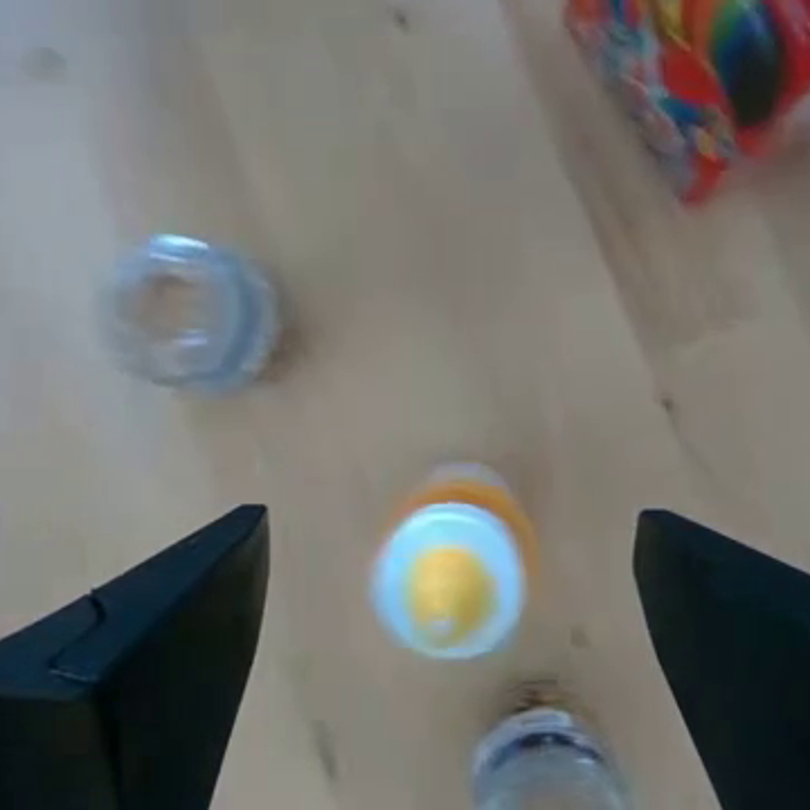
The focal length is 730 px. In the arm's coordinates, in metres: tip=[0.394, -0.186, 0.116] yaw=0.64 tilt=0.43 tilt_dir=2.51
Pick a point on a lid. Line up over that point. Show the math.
Lid: pixel (448, 577)
Spot straight below the gripper: (456, 525)
Offset right in the image ≈ -0.002 m
Offset up in the image ≈ -0.009 m
Image right, in the arm's axes = (cos(yaw), sin(yaw)) = (cos(0.64), sin(0.64)) = (0.802, 0.597)
Image up, in the arm's axes = (-sin(yaw), cos(yaw)) = (-0.597, 0.802)
Move = offset right * image right + offset up * image up = -0.002 * (0.802, 0.597) + (-0.009) * (-0.597, 0.802) = (0.004, -0.008) m
Goal = tip + move = (0.394, -0.186) + (0.004, -0.008) = (0.398, -0.194) m
Distance to move = sqrt(0.004^2 + (-0.008)^2) = 0.009 m
Lined up to begin with (within 0.02 m)? 0.009 < 0.02, so yes
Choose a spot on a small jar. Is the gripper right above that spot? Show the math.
Small jar: pixel (187, 302)
Spot straight below the gripper: (456, 525)
Offset right in the image ≈ -0.068 m
Offset up in the image ≈ 0.051 m
Image right, in the arm's axes = (cos(yaw), sin(yaw)) = (cos(0.64), sin(0.64)) = (0.802, 0.597)
Image up, in the arm's axes = (-sin(yaw), cos(yaw)) = (-0.597, 0.802)
Move = offset right * image right + offset up * image up = -0.068 * (0.802, 0.597) + 0.051 * (-0.597, 0.802) = (-0.085, 0.000) m
Goal = tip + move = (0.394, -0.186) + (-0.085, 0.000) = (0.309, -0.186) m
Distance to move = sqrt((-0.085)^2 + 0.000^2) = 0.085 m
Lined up (within 0.02 m)? 0.085 >= 0.02, so no
